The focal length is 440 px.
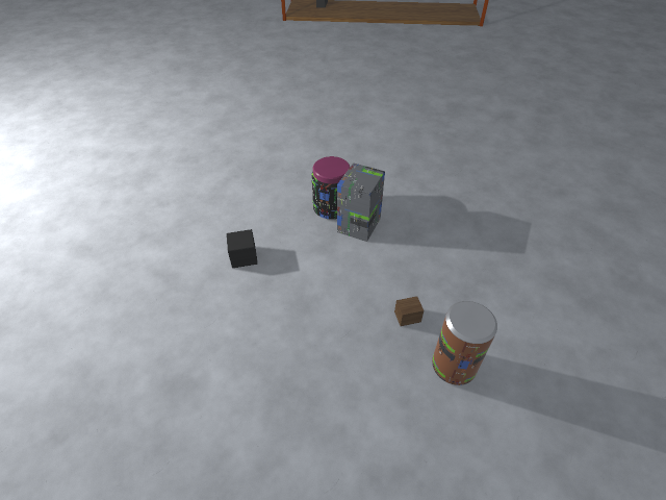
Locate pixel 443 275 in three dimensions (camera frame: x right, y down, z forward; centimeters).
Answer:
(19.7, 4.5, 77.8)

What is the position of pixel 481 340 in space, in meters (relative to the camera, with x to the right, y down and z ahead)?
(0.186, 0.113, 0.549)

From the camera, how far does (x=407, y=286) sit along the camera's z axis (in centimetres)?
76.1

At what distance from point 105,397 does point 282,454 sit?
27.1 centimetres

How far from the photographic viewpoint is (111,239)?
846 millimetres

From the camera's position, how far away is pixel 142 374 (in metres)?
0.650

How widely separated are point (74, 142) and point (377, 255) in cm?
81.5

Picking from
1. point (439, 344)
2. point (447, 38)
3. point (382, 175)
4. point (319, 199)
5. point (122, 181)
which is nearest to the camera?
point (439, 344)

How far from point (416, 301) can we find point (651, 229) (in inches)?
20.81

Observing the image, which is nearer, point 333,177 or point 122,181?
point 333,177

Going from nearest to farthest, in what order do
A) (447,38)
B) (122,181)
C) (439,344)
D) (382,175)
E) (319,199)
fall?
1. (439,344)
2. (382,175)
3. (319,199)
4. (122,181)
5. (447,38)

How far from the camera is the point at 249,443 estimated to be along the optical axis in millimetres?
581

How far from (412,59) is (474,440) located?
118.0 centimetres

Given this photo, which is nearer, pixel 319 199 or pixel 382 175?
pixel 382 175

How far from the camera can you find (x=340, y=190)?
774 mm

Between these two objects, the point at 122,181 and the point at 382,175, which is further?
the point at 122,181

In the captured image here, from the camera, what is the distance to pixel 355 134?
1.094 meters

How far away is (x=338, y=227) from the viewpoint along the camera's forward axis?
843mm

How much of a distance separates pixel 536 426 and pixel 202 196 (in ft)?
2.428

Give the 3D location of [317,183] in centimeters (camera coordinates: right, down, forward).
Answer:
(-2.8, -12.4, 82.1)

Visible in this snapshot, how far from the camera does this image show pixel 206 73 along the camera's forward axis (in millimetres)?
1333

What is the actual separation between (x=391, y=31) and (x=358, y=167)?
985 millimetres

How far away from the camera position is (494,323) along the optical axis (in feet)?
1.850
